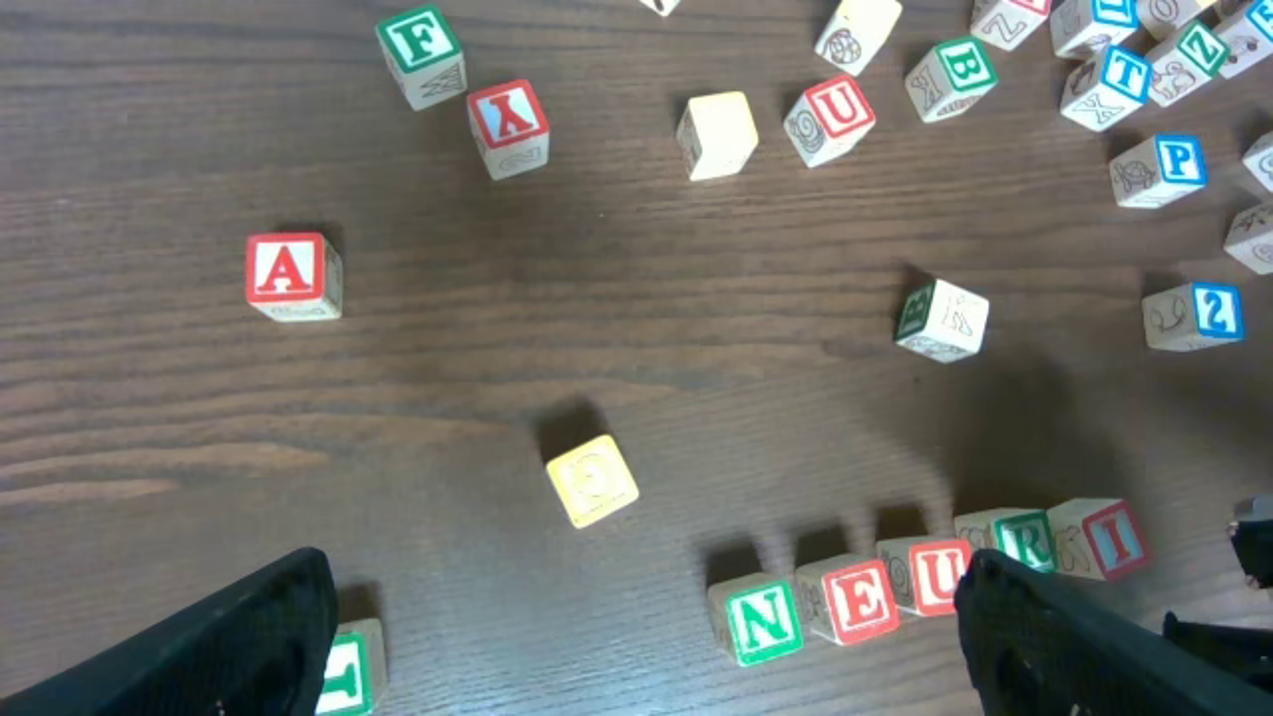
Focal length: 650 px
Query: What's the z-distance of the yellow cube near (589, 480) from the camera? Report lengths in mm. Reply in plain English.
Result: The distance between the lens and the yellow cube near (589, 480) is 270 millimetres.
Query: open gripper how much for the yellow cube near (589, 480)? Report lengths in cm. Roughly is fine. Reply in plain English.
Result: The span of the yellow cube near (589, 480) from edge to edge is 3 centimetres.
